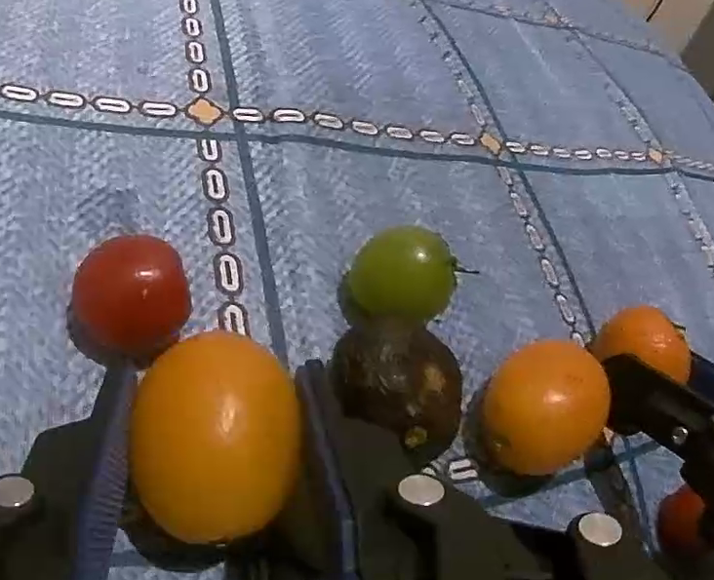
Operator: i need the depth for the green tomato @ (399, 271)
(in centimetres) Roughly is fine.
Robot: 16 centimetres
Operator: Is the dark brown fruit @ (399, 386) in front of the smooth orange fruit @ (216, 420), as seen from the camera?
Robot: No
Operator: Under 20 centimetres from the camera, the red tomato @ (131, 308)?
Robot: Yes
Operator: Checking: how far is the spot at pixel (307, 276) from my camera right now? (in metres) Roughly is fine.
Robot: 0.18 metres
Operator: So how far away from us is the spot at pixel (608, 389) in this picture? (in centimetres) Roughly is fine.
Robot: 17 centimetres
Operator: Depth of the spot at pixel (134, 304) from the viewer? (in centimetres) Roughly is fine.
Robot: 13 centimetres
